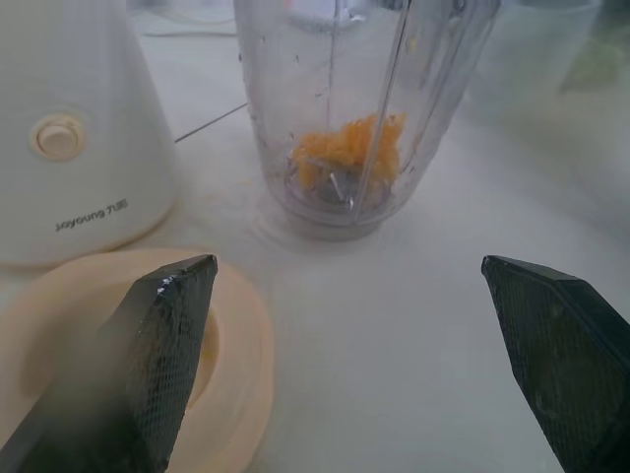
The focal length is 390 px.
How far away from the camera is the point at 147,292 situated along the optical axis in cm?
6.9

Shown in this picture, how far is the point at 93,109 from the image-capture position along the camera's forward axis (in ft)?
0.616

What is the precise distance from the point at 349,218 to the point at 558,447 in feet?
0.613

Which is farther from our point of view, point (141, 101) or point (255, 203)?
point (255, 203)

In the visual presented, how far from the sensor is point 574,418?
66mm

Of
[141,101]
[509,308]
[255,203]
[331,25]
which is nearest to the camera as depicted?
[509,308]

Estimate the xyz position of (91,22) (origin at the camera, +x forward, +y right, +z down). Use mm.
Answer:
(174, -102, -99)

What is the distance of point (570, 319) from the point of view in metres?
0.067

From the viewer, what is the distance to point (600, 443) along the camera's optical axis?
0.197 feet

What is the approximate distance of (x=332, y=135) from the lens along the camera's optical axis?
0.195 meters

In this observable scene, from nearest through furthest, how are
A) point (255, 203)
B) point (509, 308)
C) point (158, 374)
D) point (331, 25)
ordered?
point (158, 374), point (509, 308), point (331, 25), point (255, 203)

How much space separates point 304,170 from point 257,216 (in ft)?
0.203

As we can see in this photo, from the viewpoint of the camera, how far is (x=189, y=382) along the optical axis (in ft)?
0.262

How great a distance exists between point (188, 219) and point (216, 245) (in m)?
0.030

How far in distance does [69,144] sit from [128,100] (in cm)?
3.6

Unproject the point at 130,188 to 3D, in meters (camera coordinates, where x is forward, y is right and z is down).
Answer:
(0.217, -0.104, -0.029)

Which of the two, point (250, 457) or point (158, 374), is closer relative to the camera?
point (158, 374)

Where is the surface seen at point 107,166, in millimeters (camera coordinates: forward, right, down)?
(202, -109, -39)

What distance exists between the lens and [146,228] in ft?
0.775

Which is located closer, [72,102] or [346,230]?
[72,102]

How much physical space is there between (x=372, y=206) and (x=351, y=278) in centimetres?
4.8

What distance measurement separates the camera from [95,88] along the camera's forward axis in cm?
18.5
